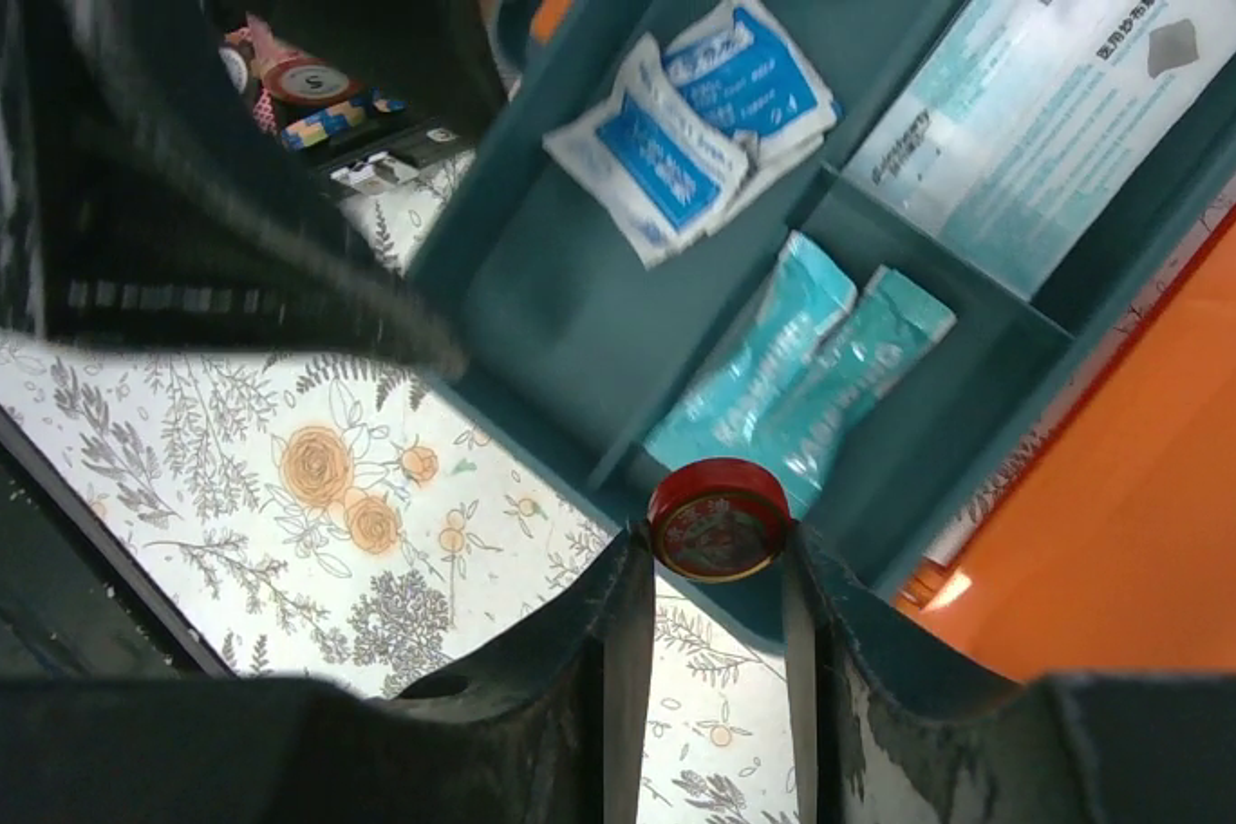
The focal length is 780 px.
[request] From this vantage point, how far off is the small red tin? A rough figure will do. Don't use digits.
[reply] Fourteen centimetres.
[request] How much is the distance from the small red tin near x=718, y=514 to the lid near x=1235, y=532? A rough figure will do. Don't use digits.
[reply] Seventeen centimetres.
